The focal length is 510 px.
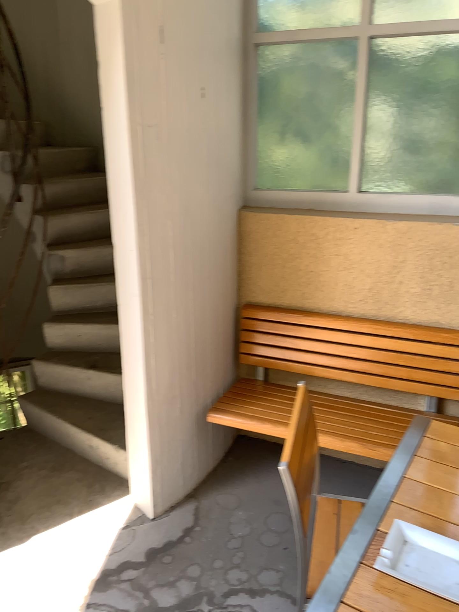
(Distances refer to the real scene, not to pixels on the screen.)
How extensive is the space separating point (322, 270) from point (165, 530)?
1.34 m

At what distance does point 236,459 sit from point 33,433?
3.91ft

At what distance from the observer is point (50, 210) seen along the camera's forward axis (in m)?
3.38

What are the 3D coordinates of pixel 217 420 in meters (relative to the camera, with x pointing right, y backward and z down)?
(-0.05, -2.29, 0.55)

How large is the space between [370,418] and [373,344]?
1.10ft

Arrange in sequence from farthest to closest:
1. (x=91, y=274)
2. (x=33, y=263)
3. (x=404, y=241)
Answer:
(x=33, y=263)
(x=91, y=274)
(x=404, y=241)

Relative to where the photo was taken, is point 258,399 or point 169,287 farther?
point 258,399

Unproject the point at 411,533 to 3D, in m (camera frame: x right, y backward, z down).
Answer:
(0.41, -1.14, 0.52)

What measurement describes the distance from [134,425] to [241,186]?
47.9 inches

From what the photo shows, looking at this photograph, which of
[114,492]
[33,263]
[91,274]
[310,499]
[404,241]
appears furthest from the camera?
[33,263]

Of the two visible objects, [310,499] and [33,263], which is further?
[33,263]

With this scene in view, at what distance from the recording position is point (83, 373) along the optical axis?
2.81m

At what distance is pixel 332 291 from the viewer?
2.41 metres

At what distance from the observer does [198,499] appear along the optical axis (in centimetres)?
234

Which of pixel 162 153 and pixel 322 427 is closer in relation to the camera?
pixel 162 153

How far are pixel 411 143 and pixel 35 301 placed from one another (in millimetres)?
3386

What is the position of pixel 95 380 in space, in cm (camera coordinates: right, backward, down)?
(-73, -279, 44)

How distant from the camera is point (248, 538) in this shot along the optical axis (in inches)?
82.8

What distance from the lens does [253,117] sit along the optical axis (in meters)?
2.42

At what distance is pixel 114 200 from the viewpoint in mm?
1883

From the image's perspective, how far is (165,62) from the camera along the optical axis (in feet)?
5.88

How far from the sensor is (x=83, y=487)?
2.41m

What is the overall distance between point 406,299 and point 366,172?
2.02ft
